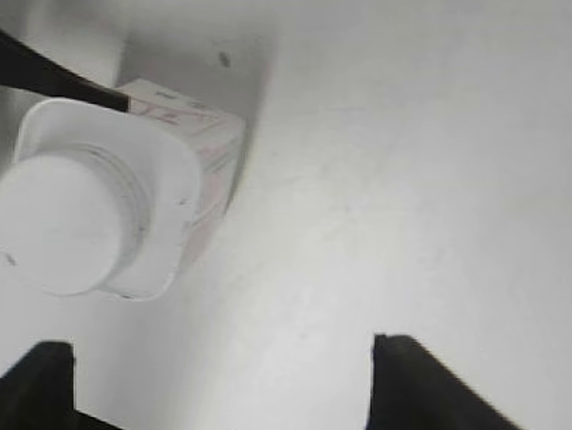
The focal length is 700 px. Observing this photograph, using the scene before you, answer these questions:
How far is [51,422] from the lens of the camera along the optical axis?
10.2 cm

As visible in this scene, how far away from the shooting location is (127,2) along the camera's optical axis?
0.971ft

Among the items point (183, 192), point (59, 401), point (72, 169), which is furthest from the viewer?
point (183, 192)

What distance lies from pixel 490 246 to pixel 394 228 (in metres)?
0.04

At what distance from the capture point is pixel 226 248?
314 mm

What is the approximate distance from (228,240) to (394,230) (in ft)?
0.23

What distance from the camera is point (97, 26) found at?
0.986 ft

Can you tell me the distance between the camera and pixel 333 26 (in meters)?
0.28

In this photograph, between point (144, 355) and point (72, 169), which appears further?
point (144, 355)

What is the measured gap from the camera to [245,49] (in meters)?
0.29

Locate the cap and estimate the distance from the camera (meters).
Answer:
(71, 215), 0.183 meters

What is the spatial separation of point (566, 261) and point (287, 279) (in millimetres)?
112

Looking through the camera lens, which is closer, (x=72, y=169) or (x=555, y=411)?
(x=72, y=169)

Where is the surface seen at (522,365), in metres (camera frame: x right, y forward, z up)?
(0.098, 0.304, -0.063)

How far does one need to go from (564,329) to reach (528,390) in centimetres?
3.0

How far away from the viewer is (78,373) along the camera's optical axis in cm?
34.0

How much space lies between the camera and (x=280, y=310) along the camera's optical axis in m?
0.32

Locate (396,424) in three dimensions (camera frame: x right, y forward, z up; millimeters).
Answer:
(16, 105, -31)
